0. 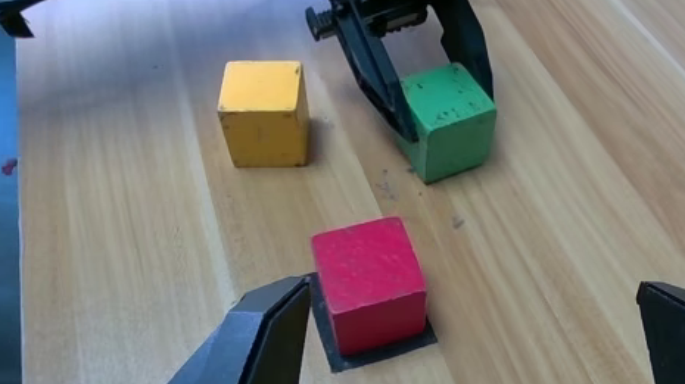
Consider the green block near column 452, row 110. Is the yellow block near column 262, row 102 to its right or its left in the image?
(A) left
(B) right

A

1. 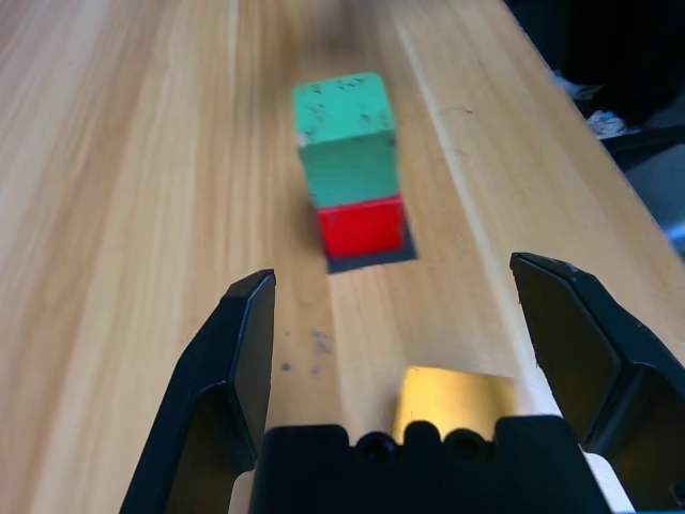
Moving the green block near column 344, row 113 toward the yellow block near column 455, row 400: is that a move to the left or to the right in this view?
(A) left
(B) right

B

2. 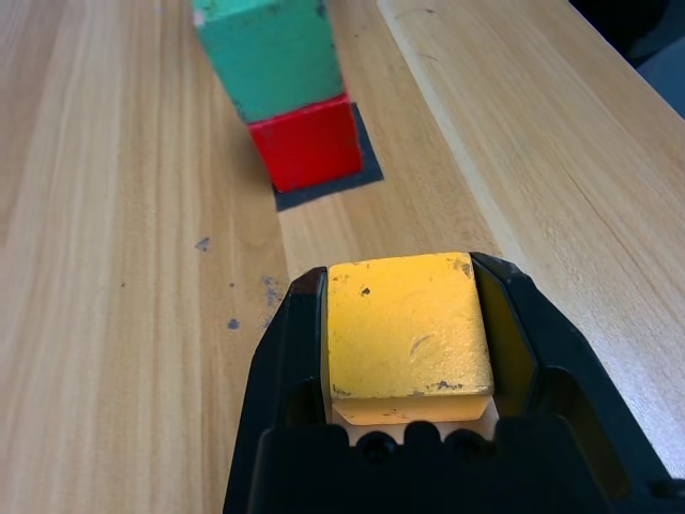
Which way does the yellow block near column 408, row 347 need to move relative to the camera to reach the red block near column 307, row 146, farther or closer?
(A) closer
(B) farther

B

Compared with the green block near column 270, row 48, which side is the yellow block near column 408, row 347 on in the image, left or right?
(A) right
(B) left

A

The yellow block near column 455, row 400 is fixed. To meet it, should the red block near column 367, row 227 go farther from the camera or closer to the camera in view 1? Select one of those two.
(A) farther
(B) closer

B

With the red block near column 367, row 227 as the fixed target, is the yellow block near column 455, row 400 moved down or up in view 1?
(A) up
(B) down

A

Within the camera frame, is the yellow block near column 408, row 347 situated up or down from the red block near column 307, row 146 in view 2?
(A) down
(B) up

A

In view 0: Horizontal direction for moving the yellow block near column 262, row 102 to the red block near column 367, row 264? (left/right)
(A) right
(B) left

A

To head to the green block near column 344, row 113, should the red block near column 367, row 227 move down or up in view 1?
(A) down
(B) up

B

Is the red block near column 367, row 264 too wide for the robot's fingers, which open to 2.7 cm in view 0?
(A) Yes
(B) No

A

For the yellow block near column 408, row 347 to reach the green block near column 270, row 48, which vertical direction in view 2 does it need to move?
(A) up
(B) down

A

